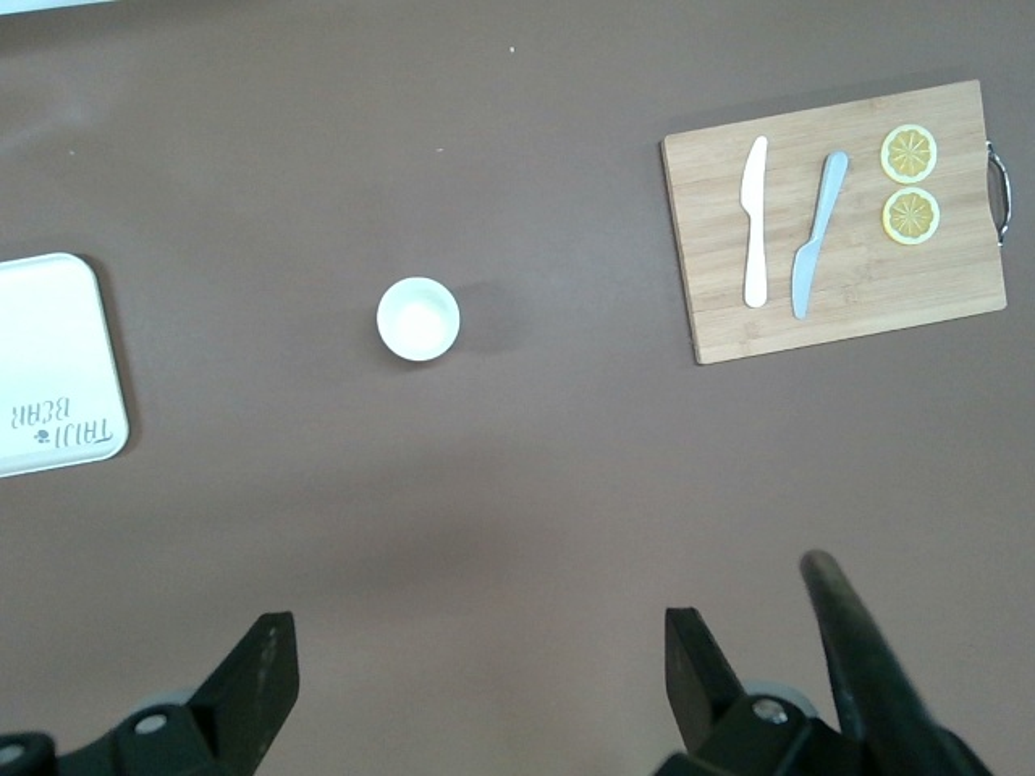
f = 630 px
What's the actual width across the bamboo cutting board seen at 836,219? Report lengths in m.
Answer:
roughly 0.33 m
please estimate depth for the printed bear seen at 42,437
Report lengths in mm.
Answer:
roughly 663 mm
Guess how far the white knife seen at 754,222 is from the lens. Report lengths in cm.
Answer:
roughly 64 cm
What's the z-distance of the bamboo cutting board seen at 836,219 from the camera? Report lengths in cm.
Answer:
roughly 64 cm
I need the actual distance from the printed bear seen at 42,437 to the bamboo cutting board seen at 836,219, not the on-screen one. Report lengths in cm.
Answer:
roughly 87 cm
